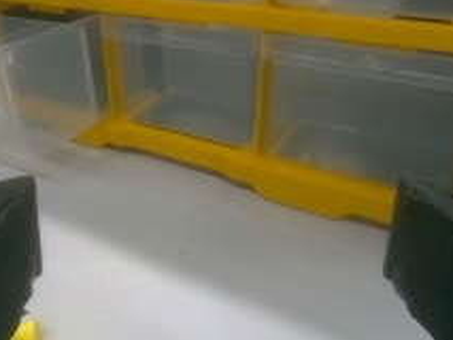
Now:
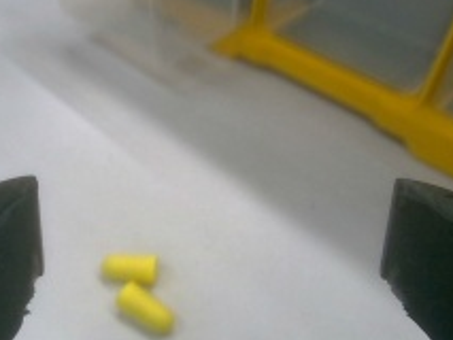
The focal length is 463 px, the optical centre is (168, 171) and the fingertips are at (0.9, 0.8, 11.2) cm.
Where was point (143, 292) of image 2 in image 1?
out of view
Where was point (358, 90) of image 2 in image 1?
[207, 153]
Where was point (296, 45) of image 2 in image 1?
[150, 126]
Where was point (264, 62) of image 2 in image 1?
[128, 145]
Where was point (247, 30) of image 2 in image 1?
[108, 121]
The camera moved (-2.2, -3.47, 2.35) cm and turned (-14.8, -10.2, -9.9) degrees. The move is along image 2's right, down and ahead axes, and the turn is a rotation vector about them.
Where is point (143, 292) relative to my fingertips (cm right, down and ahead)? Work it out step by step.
Match in image 1: out of view, so can't triangulate
Depth ≈ 19.0 cm
Right of the camera = (x − centre x) × depth / focal length = (143 − 168) × 19.0 / 463 = -1.0 cm
Down from the camera = (y − centre y) × depth / focal length = (292 − 171) × 19.0 / 463 = 5.0 cm
From the fingertips = (right, down, depth) − fingertips = (-1.0, 5.0, 19.0) − (0.9, 0.8, 11.2) = (-1.9, 4.2, 7.8) cm
Would the fingertips close on that exact spot? no
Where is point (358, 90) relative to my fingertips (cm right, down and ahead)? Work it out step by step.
Match in image 1: (207, 153)
Lens distortion: small
With the camera's turn undone = (207, 153) rotated by (14.8, 10.2, 9.9) degrees = (310, 42)
Disparity in x = 310 − 358 = -48 px
Pixels from centre = 310 − 168 = 142 px
Depth = (focal length × move right − pixels from centre × move ahead) / disparity = (463 × (-2.2) − 142 × 2.35) / (-48) = (-1018.6 − 333.7) / (-48) = -1352.3 / (-48) = 28.2 cm
Right of the camera = (x − centre x) × depth / focal length = (358 − 168) × 28.2 / 463 = 11.6 cm
Down from the camera = (y − centre y) × depth / focal length = (90 − 171) × 28.2 / 463 = -4.9 cm
From the fingertips = (right, down, depth) − fingertips = (11.6, -4.9, 28.2) − (0.9, 0.8, 11.2) = (10.7, -5.7, 17.0) cm
Would the fingertips close on that exact spot? no
